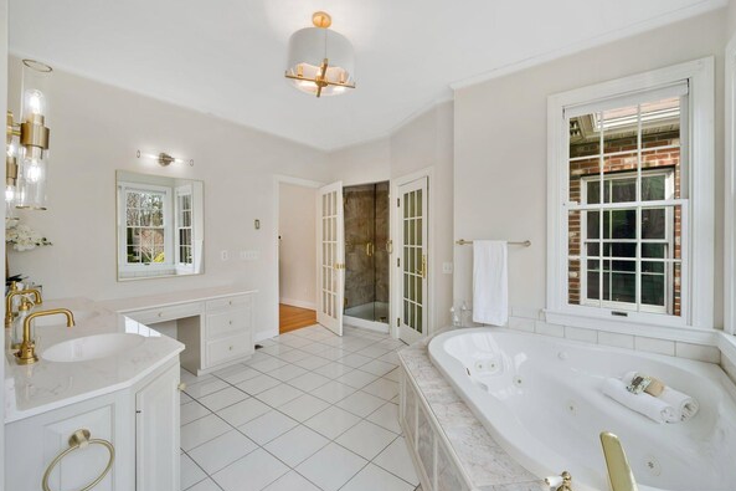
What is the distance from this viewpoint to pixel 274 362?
3.27 metres

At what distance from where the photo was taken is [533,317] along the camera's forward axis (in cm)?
236

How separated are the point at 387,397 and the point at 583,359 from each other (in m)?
1.44

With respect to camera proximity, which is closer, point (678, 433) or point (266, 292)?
point (678, 433)

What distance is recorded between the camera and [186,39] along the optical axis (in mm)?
2114

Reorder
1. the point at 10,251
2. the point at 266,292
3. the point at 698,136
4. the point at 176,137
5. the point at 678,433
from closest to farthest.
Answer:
the point at 678,433
the point at 698,136
the point at 10,251
the point at 176,137
the point at 266,292

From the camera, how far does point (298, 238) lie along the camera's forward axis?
5.94 m

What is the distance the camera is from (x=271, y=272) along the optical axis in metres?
4.01

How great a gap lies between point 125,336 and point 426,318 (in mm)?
2560

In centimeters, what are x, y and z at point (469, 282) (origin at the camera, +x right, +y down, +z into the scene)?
(90, 33, 273)

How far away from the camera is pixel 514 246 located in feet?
7.98

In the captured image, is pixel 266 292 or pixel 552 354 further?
pixel 266 292

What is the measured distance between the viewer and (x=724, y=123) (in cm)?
171

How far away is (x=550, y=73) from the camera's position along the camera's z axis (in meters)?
2.30

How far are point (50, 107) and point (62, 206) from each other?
77cm

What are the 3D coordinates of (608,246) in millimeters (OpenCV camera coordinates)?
(1660, 9, 2123)

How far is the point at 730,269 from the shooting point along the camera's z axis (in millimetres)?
1648

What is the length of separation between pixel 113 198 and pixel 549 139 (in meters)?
3.58

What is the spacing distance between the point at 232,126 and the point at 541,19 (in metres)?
3.10

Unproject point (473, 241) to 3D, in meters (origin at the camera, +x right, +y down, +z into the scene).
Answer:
(0.87, -0.03, 2.56)

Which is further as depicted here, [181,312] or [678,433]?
[181,312]

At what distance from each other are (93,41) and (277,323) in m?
3.17

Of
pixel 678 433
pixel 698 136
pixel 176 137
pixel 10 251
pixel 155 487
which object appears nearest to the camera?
pixel 155 487
